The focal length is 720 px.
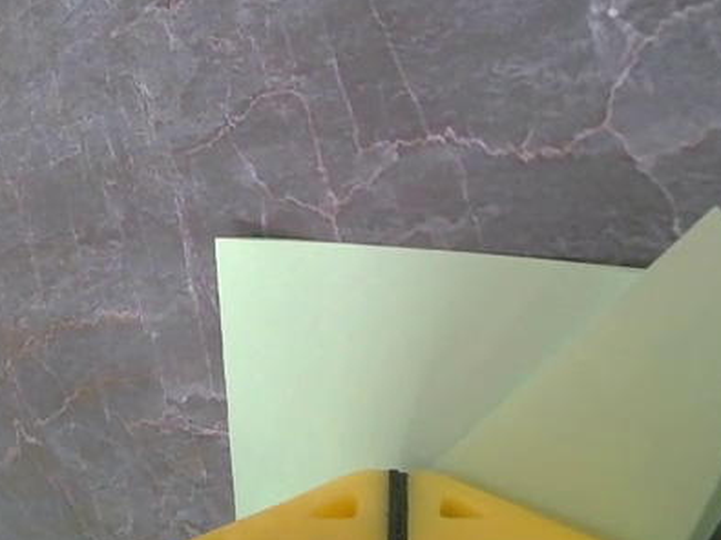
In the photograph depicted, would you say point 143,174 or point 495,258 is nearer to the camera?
point 495,258

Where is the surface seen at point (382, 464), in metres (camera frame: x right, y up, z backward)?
(0.003, -0.026, -0.098)

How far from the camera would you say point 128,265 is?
5.31 inches

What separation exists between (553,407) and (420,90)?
0.132 ft

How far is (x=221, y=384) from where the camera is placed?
0.121 m

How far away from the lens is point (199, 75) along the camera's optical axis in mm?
113

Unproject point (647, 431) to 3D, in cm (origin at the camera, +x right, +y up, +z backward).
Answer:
(3.0, -1.7, -7.3)

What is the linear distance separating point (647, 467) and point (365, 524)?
0.030 m

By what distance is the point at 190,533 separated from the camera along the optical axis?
0.443 feet

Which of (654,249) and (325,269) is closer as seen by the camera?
(654,249)

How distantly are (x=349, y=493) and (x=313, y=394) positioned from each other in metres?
0.024

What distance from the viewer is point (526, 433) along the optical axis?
82 millimetres

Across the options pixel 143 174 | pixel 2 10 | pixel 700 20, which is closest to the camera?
pixel 700 20

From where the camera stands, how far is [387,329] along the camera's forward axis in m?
0.094

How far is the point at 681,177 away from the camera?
0.067 meters

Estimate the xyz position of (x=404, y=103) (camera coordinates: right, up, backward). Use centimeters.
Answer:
(0.5, 2.1, -8.7)

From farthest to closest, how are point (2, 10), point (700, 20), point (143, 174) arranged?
1. point (2, 10)
2. point (143, 174)
3. point (700, 20)

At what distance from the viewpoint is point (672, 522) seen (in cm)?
7.2

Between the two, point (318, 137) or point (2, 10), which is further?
point (2, 10)

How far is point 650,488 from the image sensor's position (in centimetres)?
7.3

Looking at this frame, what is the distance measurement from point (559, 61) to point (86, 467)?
0.134 metres

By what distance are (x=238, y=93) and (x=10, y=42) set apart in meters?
0.076
